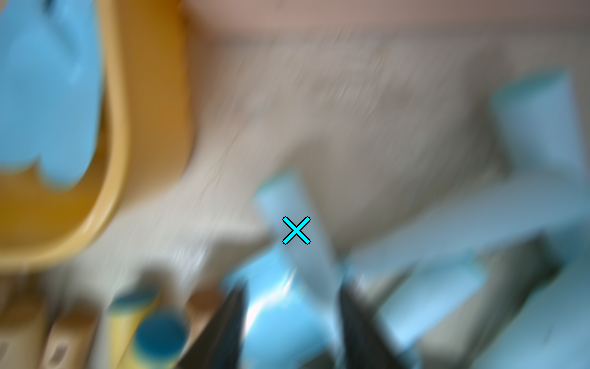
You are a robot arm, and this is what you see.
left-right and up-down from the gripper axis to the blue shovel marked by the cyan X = right 0.2 cm, up 2.1 cm
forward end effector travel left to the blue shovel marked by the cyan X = 2.2 cm
